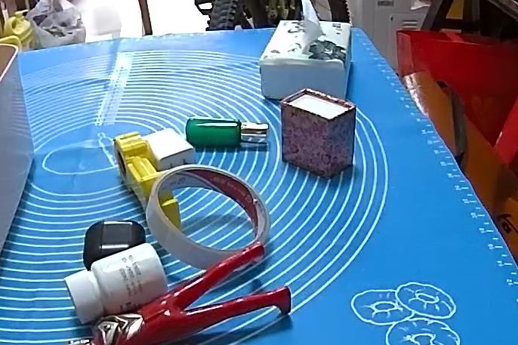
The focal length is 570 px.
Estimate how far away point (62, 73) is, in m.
0.707
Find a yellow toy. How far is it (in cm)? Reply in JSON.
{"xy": [139, 171], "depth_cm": 44.6}
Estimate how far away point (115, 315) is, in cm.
34.1
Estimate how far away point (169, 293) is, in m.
0.356
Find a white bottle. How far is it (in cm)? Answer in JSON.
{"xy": [118, 284], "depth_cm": 35.1}
